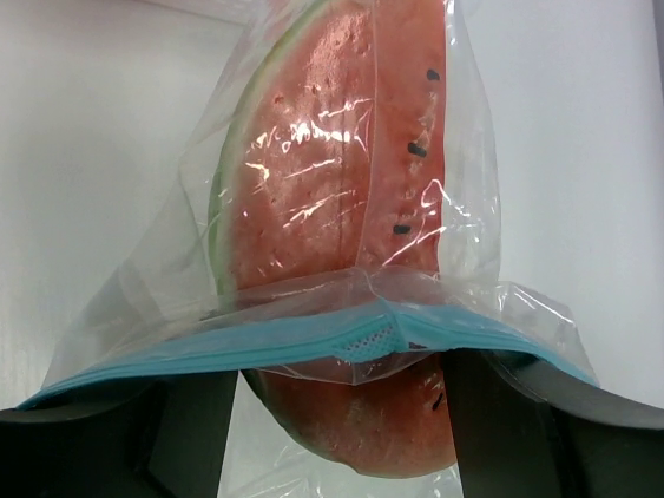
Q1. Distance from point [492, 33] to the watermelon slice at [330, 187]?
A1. About 14.9 in apart.

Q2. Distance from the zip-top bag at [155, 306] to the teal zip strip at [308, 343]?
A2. About 6.8 in apart.

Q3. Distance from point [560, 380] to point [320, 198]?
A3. About 2.5 in apart.

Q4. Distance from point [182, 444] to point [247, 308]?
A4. About 1.2 in apart.

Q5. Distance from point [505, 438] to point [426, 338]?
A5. About 0.9 in apart.

